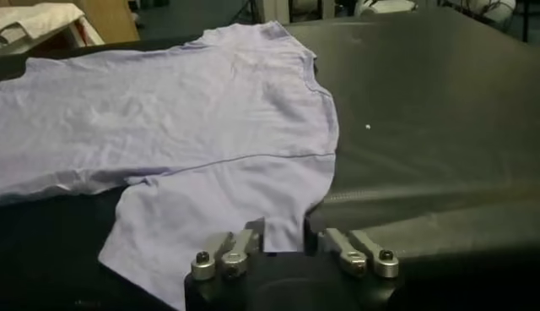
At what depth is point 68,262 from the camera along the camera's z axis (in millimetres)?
220

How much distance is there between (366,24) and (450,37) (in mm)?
136

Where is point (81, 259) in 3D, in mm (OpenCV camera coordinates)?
(-153, 79, 220)

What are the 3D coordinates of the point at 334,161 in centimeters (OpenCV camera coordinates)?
(6.0, 0.1, 26.6)

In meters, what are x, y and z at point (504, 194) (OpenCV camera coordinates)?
(0.188, 0.028, 0.222)

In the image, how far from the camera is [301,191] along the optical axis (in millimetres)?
239

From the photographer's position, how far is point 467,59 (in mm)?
379

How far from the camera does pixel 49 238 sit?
238mm

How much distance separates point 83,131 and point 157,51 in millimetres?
216

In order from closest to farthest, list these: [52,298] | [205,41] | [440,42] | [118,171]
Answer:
[52,298], [118,171], [440,42], [205,41]

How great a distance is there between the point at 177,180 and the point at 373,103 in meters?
0.236

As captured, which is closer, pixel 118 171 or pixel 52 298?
pixel 52 298

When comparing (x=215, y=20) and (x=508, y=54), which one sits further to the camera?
(x=215, y=20)

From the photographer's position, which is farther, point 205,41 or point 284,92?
point 205,41

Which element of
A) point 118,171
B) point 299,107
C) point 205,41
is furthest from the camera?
point 205,41

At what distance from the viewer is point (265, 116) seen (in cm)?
32.4

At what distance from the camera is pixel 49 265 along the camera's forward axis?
0.219m

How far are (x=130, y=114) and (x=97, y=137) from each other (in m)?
0.050

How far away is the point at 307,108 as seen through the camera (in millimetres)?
323

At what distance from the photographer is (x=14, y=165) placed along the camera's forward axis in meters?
0.300

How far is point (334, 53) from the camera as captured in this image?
42.6cm

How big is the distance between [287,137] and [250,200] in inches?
3.25

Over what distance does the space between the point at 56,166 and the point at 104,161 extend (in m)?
0.054
